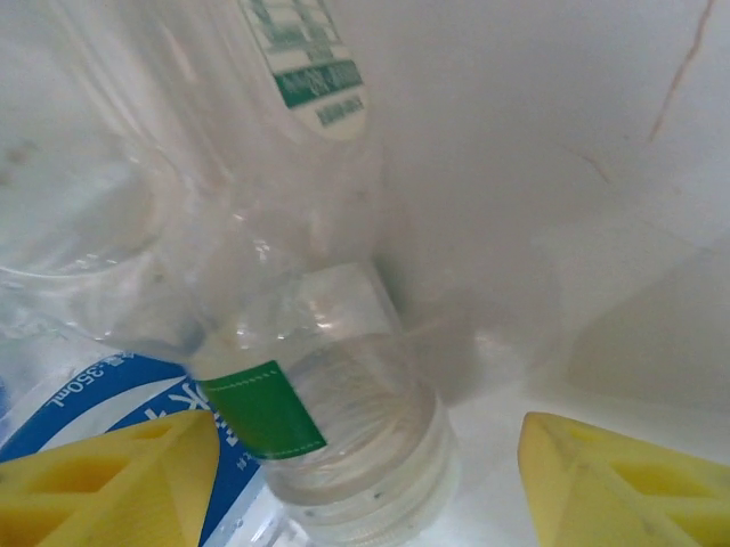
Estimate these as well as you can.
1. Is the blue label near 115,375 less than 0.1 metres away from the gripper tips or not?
yes
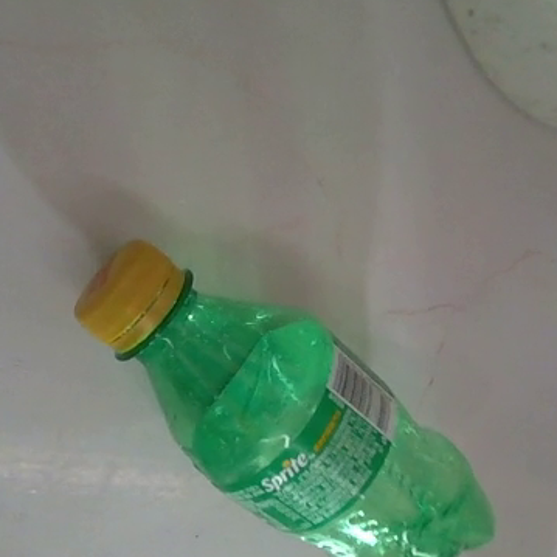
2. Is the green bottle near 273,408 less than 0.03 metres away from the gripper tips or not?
no
